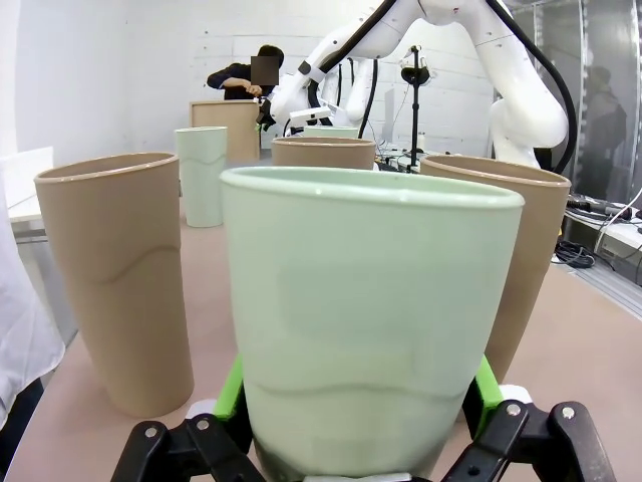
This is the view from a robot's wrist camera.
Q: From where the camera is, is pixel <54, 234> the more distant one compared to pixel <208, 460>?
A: Yes
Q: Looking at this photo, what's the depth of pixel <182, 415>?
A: 8.3 inches.
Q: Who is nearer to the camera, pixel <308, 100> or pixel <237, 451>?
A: Pixel <237, 451>, it seems.
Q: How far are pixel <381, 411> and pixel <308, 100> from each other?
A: 29.3 inches or so.
